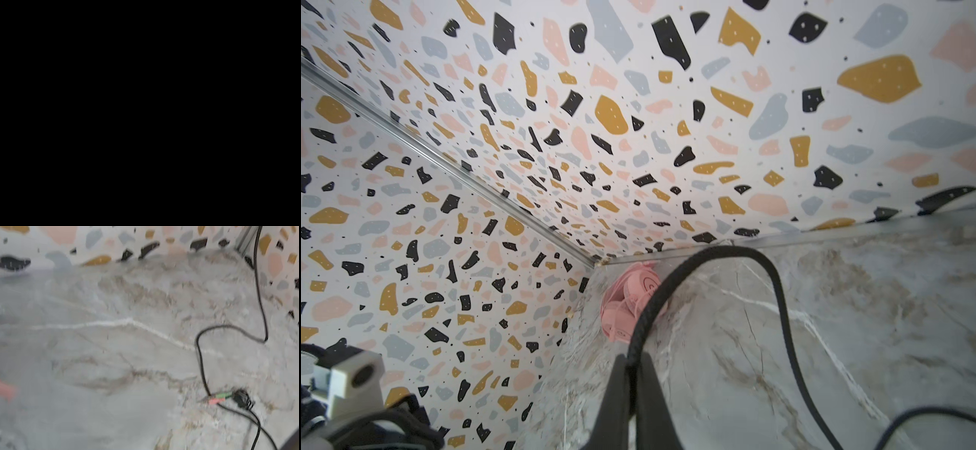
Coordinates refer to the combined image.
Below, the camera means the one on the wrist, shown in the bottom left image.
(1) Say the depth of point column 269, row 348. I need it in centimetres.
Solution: Maybe 58.7 cm.
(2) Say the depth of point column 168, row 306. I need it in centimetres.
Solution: The depth is 57.3 cm.
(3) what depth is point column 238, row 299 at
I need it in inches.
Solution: Estimated at 25.8 in.
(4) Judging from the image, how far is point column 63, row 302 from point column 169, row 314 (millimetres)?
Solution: They're about 174 mm apart.
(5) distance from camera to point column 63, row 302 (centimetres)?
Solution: It's roughly 51.3 cm from the lens.
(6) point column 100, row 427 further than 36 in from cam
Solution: Nope
